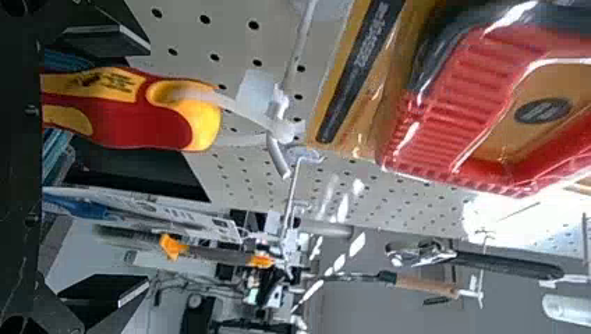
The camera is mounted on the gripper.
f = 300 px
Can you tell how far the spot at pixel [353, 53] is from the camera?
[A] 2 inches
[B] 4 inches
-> [B] 4 inches
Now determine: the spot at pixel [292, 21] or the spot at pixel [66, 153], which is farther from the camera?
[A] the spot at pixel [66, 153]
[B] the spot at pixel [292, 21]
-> [A] the spot at pixel [66, 153]
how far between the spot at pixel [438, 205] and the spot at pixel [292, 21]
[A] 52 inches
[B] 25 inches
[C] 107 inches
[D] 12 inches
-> [D] 12 inches
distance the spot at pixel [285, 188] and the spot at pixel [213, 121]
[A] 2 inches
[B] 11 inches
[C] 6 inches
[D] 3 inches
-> [B] 11 inches
